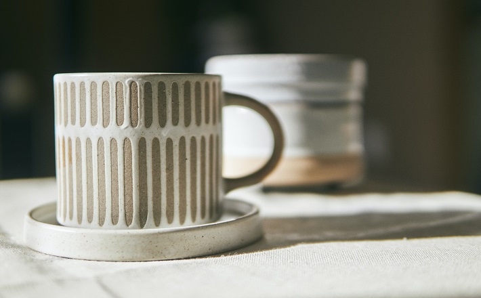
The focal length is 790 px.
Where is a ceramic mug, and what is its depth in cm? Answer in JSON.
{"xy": [145, 148], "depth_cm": 40.3}
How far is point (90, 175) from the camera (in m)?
0.41
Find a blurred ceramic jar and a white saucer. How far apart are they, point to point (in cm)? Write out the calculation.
Blurred ceramic jar: at (300, 114), depth ≈ 57.7 cm
White saucer: at (143, 240), depth ≈ 39.0 cm
Offset in the image plane ≈ 11.5 cm
Depth offset = 57.7 − 39.0 = 18.7 cm
Total distance = √(offset in the image plane² + depth offset²) = √(11.5² + 18.7²) = 22.0 cm
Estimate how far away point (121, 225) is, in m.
0.40
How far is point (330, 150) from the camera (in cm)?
58.2
